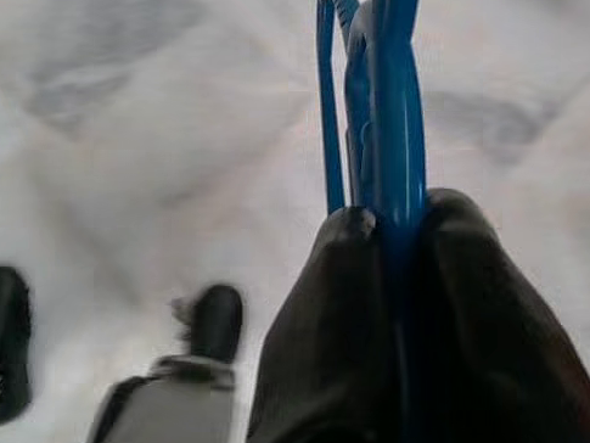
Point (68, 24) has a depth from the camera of 64.7 cm.
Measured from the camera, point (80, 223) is 65.6 cm away.
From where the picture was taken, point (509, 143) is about 70.8 cm away.
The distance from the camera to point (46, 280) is 65.8 cm.
